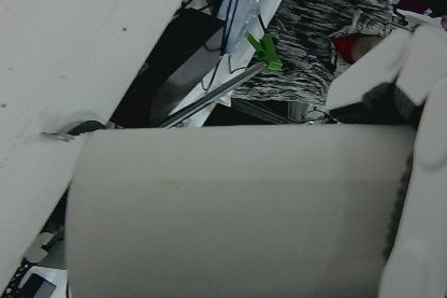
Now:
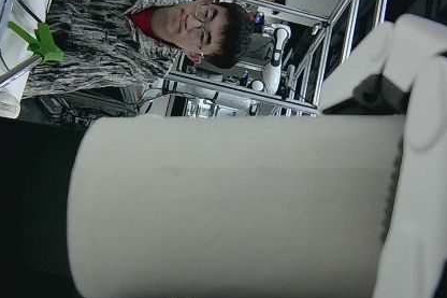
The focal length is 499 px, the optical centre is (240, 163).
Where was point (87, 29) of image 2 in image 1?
[292, 46]
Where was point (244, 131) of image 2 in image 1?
moved
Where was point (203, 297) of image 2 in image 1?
moved
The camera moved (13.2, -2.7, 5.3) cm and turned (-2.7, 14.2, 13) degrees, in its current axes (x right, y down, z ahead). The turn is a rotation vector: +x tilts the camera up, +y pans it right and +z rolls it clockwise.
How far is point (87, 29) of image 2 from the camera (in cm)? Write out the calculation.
In image 1: (292, 46)
Lens distortion: small
Corrected for the turn = (292, 46) rotated by (2.7, -14.2, -13) degrees = (137, 25)
Disparity in x = 137 − 87 = 50 px
Pixels from centre = 137 − 240 = -103 px
Depth = (focal length × move right − pixels from centre × move ahead) ÷ disparity = (499 × 13.2 − (-103) × 5.3) ÷ 50 = (6586.8 − (-545.9)) ÷ 50 = 7132.7 ÷ 50 = 142.7 cm
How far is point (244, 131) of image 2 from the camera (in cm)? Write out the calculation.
In image 1: it moved, so can't triangulate
Depth ≈ 13.6 cm
